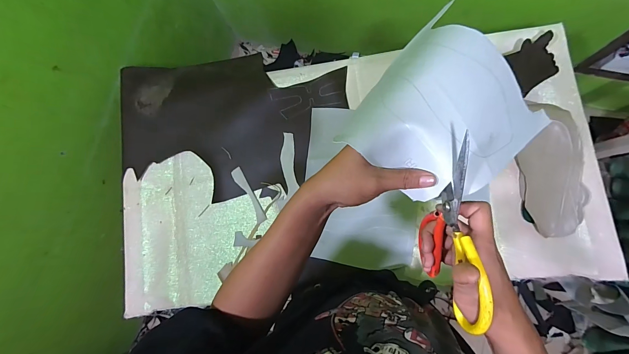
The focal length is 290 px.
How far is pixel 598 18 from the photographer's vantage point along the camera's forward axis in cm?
88.6

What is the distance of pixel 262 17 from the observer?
54.05 inches

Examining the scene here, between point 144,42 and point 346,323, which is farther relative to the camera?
point 144,42

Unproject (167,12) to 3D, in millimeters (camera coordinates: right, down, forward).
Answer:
(-551, -618, 1102)

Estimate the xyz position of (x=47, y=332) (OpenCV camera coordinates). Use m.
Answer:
(-0.921, 0.535, 1.012)

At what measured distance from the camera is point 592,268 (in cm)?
64.3

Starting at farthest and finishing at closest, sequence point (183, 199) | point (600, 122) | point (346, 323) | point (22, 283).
point (600, 122) > point (22, 283) > point (183, 199) > point (346, 323)

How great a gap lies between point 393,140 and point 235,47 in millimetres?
1492

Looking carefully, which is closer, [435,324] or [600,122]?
[435,324]

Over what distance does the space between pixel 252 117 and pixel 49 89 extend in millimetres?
575

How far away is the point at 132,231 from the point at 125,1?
2.306ft

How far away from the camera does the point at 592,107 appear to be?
1310mm

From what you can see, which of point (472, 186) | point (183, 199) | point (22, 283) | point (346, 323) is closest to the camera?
point (472, 186)

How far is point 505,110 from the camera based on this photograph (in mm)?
330

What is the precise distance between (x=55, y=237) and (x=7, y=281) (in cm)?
16.4

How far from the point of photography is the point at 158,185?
0.802 m

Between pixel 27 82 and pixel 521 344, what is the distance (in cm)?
113.2

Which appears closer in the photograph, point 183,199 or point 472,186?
point 472,186

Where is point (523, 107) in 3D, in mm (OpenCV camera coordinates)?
(240, -80, 337)

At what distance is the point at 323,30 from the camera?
134.6cm

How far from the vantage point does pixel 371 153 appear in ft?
1.032

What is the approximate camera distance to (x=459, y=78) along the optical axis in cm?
31.5

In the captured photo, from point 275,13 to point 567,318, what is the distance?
179.5 centimetres
